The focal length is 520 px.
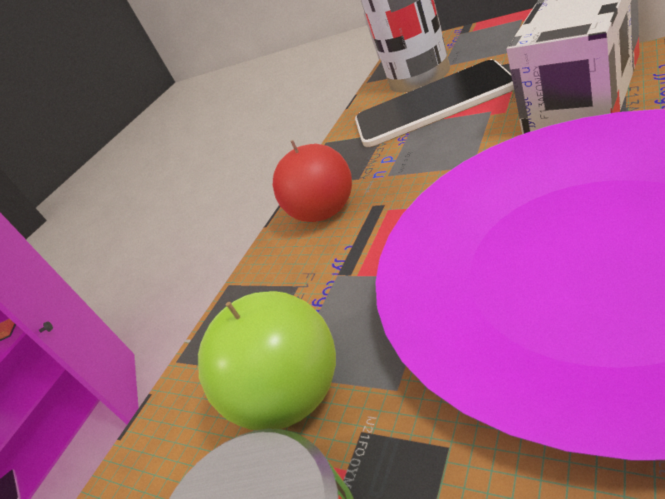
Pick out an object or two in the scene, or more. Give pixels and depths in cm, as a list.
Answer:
- phone (433, 102): 48.1 cm

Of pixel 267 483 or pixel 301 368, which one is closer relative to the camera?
pixel 267 483

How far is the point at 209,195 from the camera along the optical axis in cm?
264.6

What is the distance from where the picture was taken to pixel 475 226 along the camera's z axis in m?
0.330

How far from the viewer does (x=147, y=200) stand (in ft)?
9.575

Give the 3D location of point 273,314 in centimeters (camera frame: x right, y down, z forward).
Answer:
(-2.9, 3.1, 25.1)

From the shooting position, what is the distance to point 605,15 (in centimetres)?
33.8

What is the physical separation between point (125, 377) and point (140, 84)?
3453 millimetres

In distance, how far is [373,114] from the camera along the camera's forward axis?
1.678 ft

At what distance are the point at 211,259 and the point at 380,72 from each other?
1.673 metres

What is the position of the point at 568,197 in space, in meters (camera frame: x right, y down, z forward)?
(0.146, -0.032, 0.322)

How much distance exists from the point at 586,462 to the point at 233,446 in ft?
0.488

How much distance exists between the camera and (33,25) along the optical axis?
11.942ft

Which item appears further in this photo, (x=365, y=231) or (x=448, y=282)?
(x=365, y=231)

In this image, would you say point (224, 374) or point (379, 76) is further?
point (379, 76)

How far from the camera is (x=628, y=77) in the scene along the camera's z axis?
39.3cm

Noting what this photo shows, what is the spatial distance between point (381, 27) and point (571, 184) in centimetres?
26.8

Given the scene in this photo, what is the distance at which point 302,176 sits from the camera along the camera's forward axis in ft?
1.241
